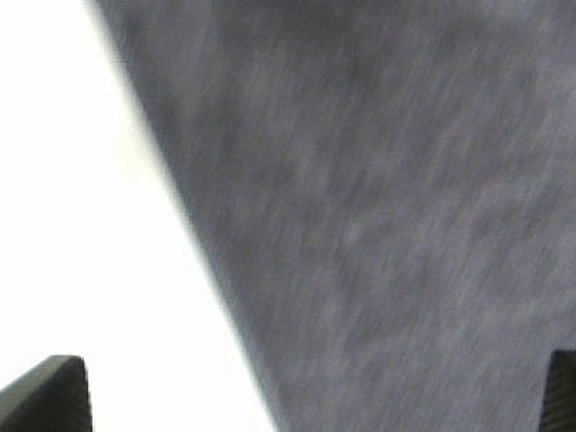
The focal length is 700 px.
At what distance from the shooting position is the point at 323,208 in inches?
10.00

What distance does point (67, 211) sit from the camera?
248mm

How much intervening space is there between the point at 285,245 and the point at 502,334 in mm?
93

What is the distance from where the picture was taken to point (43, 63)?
23.6cm

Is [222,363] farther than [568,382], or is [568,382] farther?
[222,363]

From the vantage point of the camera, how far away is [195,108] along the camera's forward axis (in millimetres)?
243

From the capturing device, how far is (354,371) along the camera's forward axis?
0.888 feet

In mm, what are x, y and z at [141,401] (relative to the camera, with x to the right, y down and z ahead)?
(-55, 70, 267)

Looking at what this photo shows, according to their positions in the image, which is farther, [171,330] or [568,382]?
[171,330]

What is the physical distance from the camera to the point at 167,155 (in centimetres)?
24.6

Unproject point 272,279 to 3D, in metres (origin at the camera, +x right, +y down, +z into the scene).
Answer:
(-0.006, 0.023, 0.259)

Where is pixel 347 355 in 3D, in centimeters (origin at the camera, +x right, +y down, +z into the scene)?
(2.3, 5.4, 26.9)

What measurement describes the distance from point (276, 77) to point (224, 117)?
0.023 m

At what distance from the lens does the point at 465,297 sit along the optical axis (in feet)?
0.875

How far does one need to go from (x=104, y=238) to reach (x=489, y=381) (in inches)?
6.21

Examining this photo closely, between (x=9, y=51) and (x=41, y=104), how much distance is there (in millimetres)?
19

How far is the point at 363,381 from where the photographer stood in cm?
27.2

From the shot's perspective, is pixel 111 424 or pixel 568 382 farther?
pixel 111 424

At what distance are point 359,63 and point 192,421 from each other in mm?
147

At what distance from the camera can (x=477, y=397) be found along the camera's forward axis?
277 mm

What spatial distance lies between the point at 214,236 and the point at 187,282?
0.020 metres
